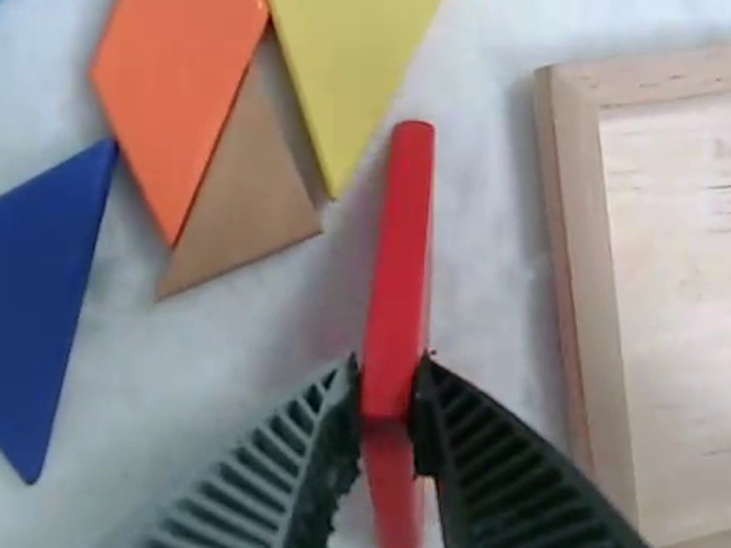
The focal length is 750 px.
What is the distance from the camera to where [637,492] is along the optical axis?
0.517ft

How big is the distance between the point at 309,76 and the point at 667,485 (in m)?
0.11

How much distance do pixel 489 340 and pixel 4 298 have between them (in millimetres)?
88

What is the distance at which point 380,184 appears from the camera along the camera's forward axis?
0.14m

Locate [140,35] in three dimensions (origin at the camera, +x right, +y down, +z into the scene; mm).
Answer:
(-37, -39, 124)

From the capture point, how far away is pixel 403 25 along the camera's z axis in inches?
5.06

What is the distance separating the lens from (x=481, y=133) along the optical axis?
0.467 feet

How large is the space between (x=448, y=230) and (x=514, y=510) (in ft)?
0.21

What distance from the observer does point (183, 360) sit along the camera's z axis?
14.3cm

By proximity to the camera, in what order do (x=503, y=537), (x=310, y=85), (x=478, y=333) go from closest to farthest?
(x=503, y=537) < (x=310, y=85) < (x=478, y=333)

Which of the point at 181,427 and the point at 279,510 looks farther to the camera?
the point at 181,427

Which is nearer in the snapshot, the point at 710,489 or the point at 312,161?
the point at 312,161

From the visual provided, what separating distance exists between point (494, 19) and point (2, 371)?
0.11 metres

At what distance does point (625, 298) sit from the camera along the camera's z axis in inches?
5.96

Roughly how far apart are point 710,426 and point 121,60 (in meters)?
0.14

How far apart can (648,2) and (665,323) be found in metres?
0.07

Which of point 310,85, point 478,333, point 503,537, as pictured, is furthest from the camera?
point 478,333

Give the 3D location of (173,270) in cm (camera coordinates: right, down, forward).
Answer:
(-3.3, -0.1, 13.2)

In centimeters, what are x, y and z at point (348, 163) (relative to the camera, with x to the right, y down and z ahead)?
(-0.3, -2.0, 13.2)

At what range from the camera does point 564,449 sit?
158 millimetres

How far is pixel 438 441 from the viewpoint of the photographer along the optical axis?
0.11 meters

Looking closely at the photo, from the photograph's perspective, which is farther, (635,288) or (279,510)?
(635,288)

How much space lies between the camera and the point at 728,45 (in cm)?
14.5
